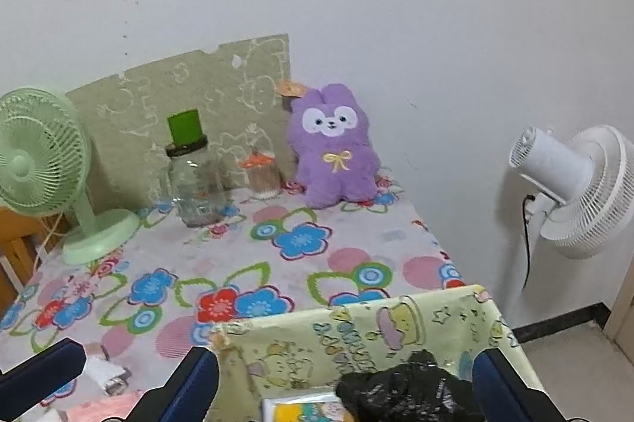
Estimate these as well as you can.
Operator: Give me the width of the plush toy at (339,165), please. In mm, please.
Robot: About 122 mm.
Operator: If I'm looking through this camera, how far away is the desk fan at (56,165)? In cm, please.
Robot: The depth is 39.6 cm.
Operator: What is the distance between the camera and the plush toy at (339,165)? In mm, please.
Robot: Roughly 561 mm.
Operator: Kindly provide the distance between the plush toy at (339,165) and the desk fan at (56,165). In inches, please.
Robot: Roughly 17.4 in in a straight line.
